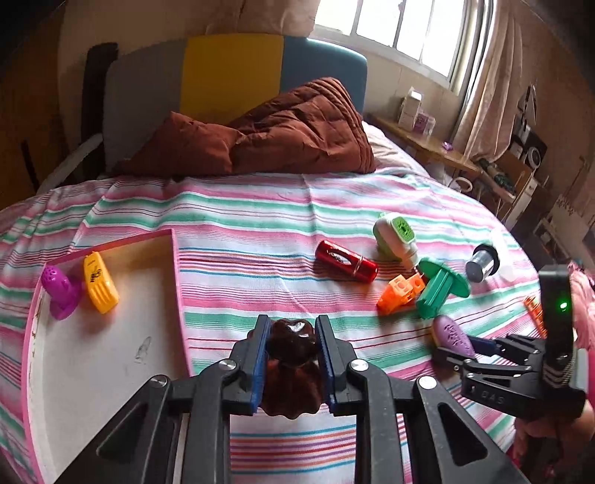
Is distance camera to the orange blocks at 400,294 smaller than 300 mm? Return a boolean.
True
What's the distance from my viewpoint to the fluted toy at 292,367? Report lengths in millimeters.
102
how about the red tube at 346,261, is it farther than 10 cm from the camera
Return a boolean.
True
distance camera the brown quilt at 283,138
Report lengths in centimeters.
35.0
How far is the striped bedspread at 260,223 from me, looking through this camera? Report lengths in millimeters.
285
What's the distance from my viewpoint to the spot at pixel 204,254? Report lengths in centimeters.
23.2
